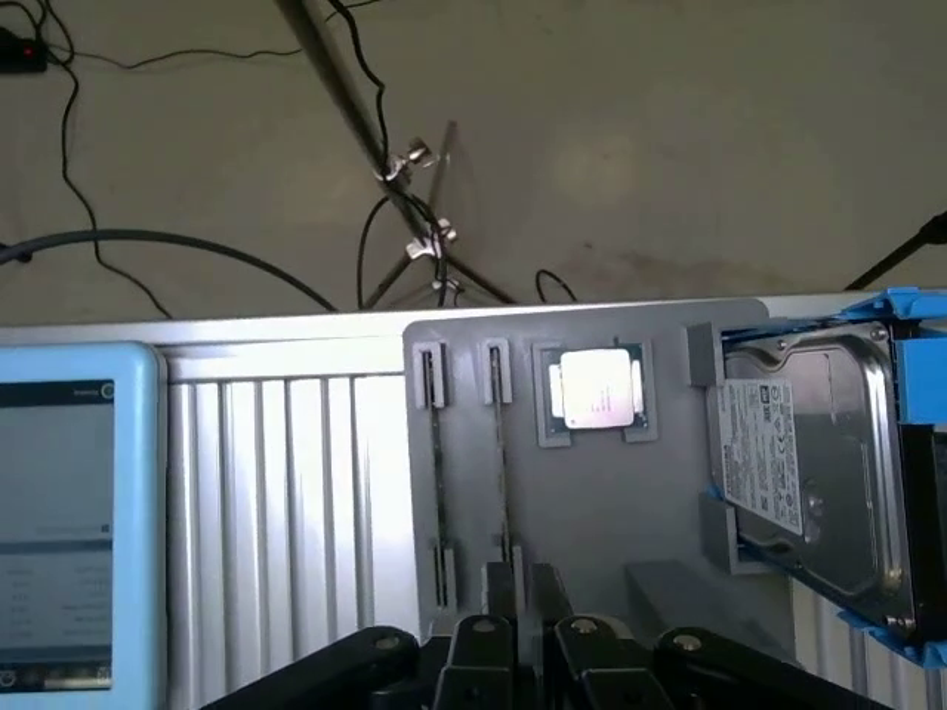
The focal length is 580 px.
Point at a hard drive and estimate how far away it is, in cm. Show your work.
Position in the image: (810, 469)
Endpoints: (784, 335), (856, 613)
Span in the image = sqrt((856 - 784)**2 + (613 - 335)**2) = 287 px
Real span ~ 10.5 cm
Distance from the camera = focal length * real span / span in the image = 580 * 10.5 / 287 = 21.2 cm
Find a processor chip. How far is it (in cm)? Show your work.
Position in the image: (600, 395)
Endpoints: (551, 391), (642, 386)
Span in the image = sqrt((642 - 551)**2 + (391 - 386)**2) = 91 px
Real span ~ 4.9 cm
Distance from the camera = focal length * real span / span in the image = 580 * 4.9 / 91 = 31.2 cm
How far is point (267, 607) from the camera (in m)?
0.339
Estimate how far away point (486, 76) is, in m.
1.235
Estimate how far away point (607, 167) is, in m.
1.217
